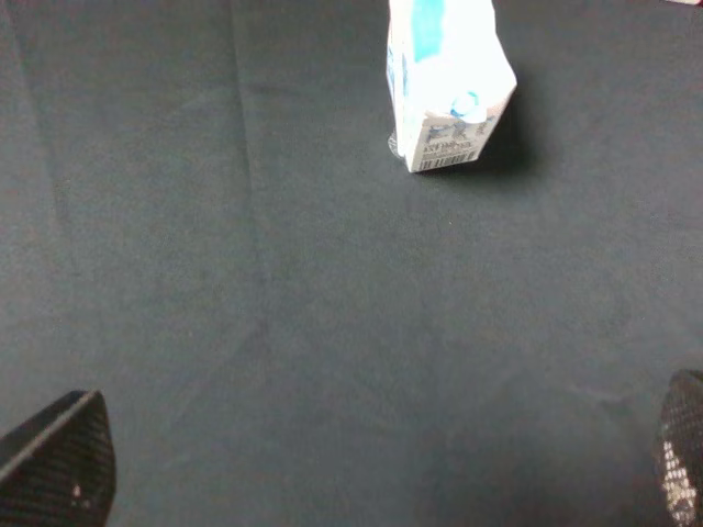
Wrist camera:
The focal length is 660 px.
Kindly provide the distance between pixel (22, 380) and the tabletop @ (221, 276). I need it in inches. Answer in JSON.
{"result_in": 4.7}
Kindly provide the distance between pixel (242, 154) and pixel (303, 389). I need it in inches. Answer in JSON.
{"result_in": 5.5}
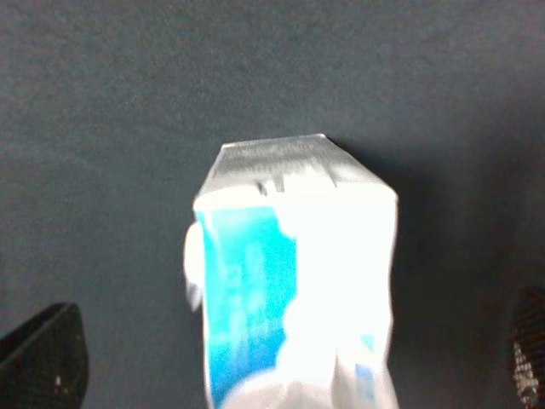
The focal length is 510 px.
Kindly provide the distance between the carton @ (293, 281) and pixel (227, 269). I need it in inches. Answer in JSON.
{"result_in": 0.5}
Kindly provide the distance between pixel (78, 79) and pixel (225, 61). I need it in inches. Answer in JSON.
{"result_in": 2.2}
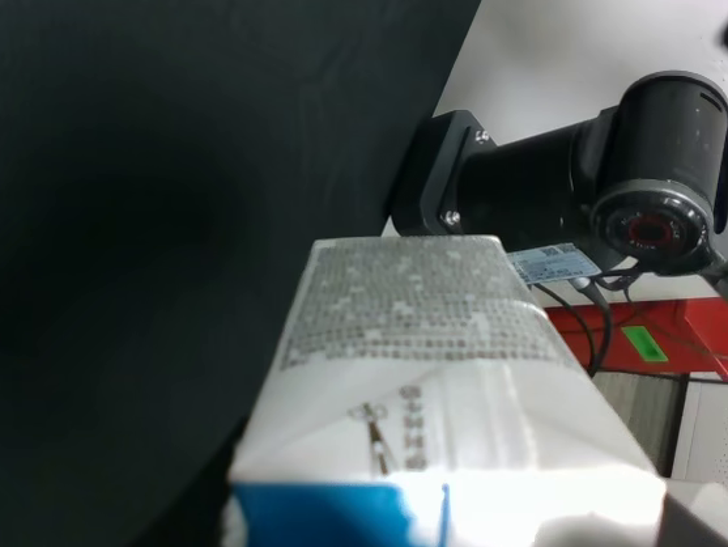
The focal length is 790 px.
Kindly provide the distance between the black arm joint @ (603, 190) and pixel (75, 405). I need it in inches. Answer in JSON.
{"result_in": 9.8}
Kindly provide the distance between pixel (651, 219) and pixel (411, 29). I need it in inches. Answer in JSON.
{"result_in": 8.3}
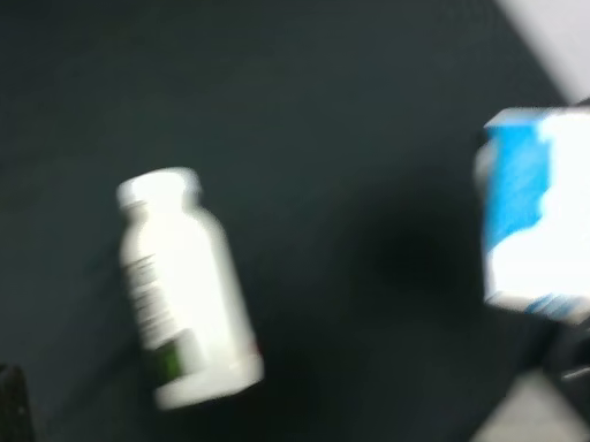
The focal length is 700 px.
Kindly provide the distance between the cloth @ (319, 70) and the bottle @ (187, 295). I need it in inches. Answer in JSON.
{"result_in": 10.3}
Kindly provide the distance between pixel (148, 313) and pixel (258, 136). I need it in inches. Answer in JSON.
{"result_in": 7.1}
